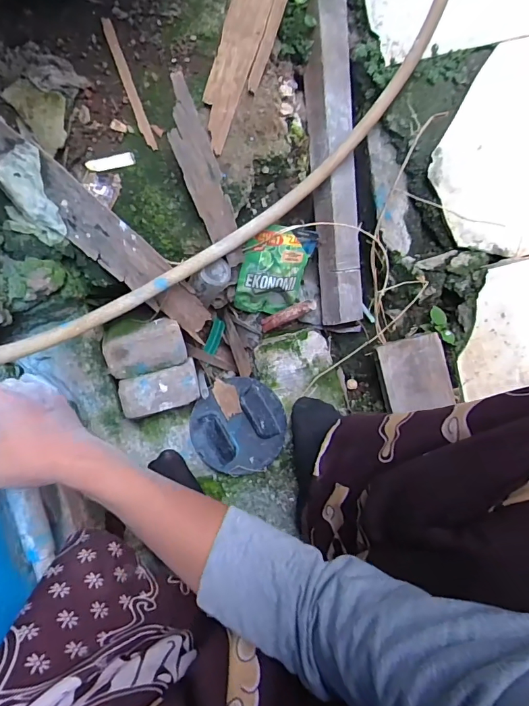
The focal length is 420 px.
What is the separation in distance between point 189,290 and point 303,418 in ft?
0.791

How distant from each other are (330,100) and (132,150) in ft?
0.914

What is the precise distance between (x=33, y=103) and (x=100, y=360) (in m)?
0.321

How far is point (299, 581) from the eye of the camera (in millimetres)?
327

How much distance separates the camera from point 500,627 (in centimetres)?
23.1

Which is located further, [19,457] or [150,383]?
[150,383]

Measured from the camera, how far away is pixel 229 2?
50.8 cm

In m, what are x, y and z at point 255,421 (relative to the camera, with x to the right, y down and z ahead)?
(-0.013, 0.099, 0.604)

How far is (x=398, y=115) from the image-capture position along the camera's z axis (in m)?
0.586

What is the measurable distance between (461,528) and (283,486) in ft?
1.167

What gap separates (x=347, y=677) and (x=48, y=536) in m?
0.319

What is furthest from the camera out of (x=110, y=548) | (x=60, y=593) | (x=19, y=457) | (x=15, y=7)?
(x=15, y=7)

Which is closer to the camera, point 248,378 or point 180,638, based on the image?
point 180,638

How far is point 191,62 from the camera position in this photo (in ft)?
1.710

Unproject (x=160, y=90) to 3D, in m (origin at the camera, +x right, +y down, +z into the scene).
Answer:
(-0.129, -0.328, 0.519)

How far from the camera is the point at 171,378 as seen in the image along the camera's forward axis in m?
0.575

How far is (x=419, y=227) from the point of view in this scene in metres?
0.623

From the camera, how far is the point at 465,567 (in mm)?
264

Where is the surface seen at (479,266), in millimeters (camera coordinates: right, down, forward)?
(304, -122, 589)

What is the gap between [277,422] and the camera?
0.613 meters

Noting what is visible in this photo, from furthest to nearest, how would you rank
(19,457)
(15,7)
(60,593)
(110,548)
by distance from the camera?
(15,7), (110,548), (60,593), (19,457)

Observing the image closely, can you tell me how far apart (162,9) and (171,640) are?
2.244 feet

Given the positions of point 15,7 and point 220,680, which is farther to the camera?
point 15,7
